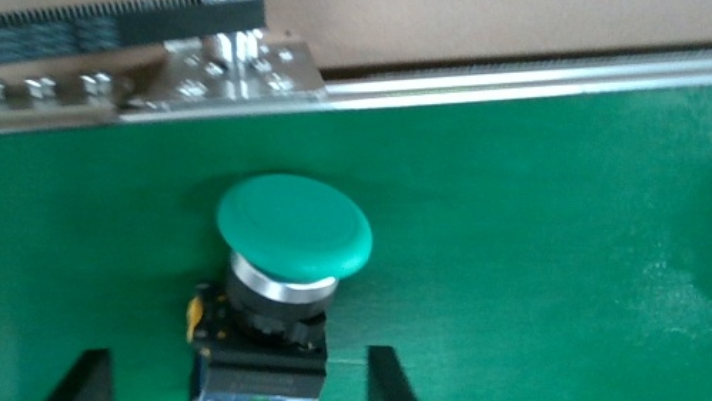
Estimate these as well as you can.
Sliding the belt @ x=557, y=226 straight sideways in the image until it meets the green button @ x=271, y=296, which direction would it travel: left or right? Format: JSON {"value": "left"}
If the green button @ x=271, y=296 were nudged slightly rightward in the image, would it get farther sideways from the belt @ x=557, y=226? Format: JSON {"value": "no"}
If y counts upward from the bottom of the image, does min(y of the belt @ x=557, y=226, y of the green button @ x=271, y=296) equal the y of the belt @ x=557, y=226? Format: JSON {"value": "no"}
